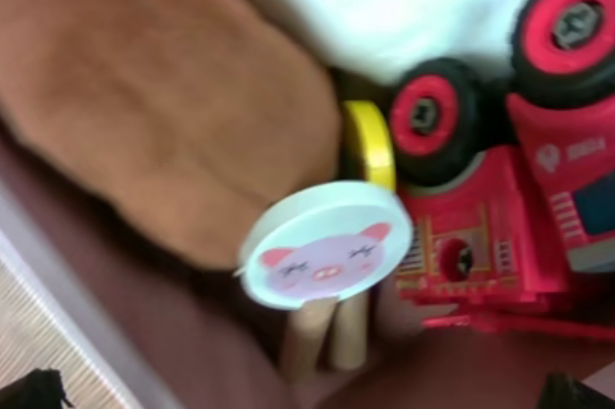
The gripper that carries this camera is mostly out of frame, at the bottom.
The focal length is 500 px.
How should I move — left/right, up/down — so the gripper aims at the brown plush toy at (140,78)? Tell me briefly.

The move is 1.3 inches left and 2.1 inches up.

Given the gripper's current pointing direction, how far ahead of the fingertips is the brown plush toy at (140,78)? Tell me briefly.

1.4 inches.

